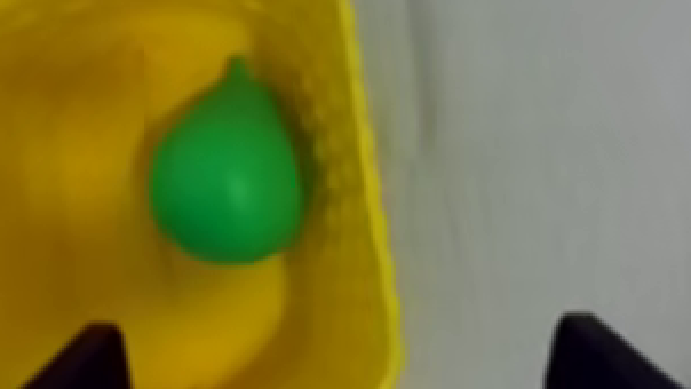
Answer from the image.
Would a ruler show the smooth green toy pear as wider than 8.9 centimeters?
No

What's the z-distance of the yellow basket from the camera?
40.5 centimeters

